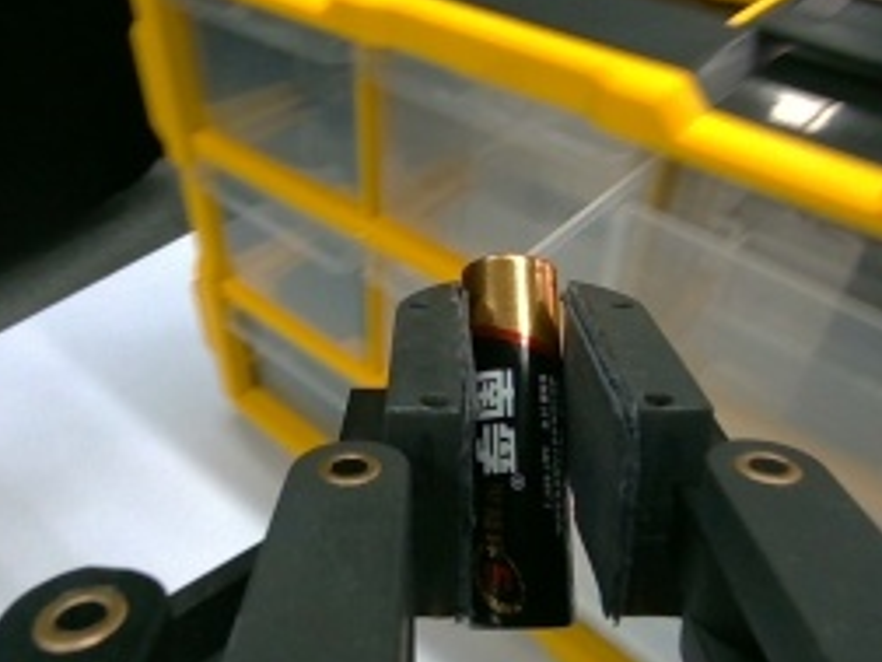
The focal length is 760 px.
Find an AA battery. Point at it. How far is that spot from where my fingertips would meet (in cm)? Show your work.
Where the fingertips would meet: at (510, 345), depth ≈ 11.2 cm
AA battery: at (519, 513), depth ≈ 9.5 cm
Forward = object depth - fingertip depth = 9.5 - 11.2 = -1.7 cm
Right of the fingertips ≈ 0.0 cm
Down from the fingertips ≈ 2.0 cm
Straight-line distance = sqrt(forward^2 + right^2 + down^2) = sqrt((-1.7)^2 + 0.0^2 + 2.0^2) = 2.6 cm
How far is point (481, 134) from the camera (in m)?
0.266
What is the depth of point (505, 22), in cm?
24.0
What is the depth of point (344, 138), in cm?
31.6
